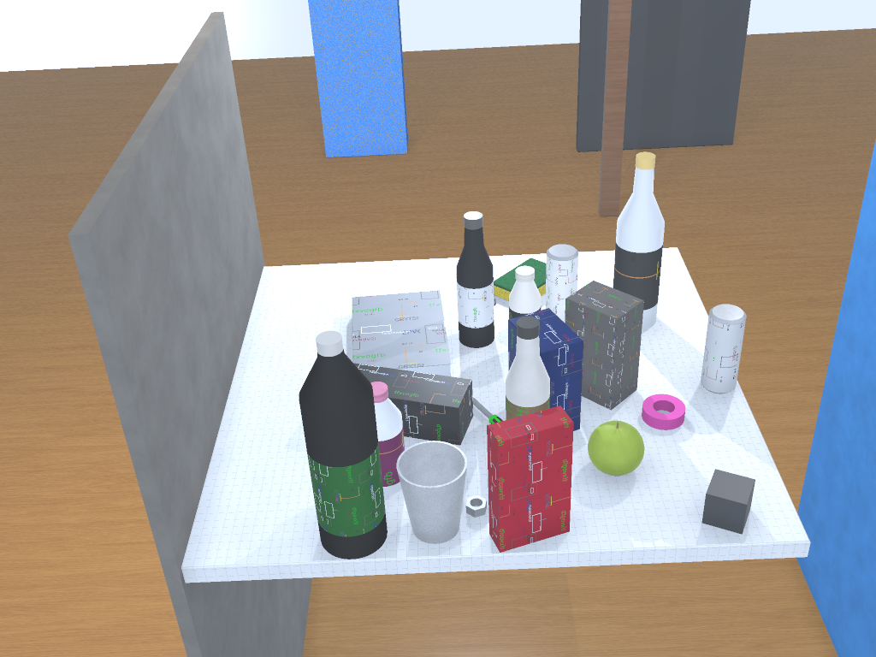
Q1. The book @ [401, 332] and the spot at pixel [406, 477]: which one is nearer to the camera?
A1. the spot at pixel [406, 477]

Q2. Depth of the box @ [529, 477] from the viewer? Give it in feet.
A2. 4.0 feet

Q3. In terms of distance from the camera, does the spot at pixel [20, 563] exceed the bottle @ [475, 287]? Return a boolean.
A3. true

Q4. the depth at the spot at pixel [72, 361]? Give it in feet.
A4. 10.4 feet

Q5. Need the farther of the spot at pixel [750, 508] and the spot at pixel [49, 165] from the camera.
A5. the spot at pixel [49, 165]

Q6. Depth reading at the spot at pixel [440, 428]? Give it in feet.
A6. 4.7 feet

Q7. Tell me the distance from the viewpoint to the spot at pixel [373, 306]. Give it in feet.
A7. 5.6 feet

